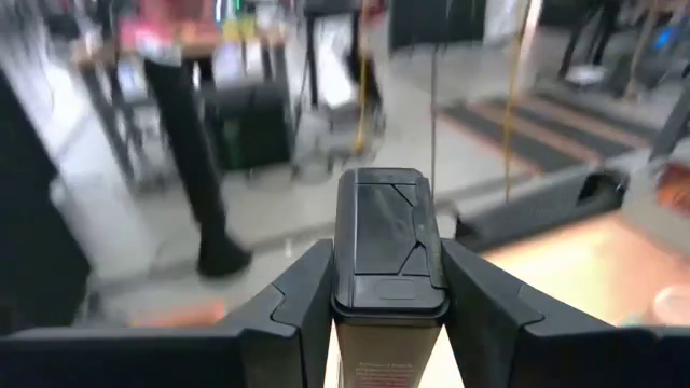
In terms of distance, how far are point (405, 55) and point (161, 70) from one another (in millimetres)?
4608

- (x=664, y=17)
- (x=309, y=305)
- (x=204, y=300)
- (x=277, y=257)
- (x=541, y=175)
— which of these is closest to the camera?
(x=309, y=305)

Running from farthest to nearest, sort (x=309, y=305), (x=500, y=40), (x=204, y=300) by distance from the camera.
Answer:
(x=500, y=40) → (x=204, y=300) → (x=309, y=305)

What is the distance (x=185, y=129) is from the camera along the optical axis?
1.239m

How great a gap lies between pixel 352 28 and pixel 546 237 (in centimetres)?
279.4

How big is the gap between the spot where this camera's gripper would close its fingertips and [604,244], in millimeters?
532

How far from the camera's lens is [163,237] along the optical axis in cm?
182.4

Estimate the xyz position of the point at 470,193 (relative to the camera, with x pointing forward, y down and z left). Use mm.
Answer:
(2123, -24, -747)

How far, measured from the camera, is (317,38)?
9.057 feet

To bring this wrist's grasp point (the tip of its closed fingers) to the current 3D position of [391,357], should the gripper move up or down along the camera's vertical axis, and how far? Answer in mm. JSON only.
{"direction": "down", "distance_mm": 25}

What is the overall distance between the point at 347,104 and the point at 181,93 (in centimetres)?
199.3

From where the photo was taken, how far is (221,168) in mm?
2312

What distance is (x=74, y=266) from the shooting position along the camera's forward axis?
1432 millimetres

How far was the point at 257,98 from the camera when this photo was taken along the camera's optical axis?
2.161 meters

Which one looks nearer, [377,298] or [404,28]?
[377,298]

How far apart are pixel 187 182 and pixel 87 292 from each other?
0.710 m

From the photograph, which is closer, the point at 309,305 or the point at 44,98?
the point at 309,305

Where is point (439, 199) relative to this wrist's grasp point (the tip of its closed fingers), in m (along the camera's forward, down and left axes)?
(1.954, -0.004, -0.530)

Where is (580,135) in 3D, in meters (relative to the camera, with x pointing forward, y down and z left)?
(2.807, -0.504, -1.887)

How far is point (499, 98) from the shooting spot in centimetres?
358.8

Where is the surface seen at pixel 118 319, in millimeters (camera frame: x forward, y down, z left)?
(1392, 492, 924)

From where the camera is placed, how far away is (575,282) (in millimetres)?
439

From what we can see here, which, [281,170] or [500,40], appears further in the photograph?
[500,40]

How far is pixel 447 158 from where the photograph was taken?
249.9 centimetres

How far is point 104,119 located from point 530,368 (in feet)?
8.784

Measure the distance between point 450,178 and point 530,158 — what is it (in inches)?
26.76

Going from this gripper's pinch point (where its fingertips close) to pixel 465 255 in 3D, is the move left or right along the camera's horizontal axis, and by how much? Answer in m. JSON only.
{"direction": "right", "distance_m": 0.020}
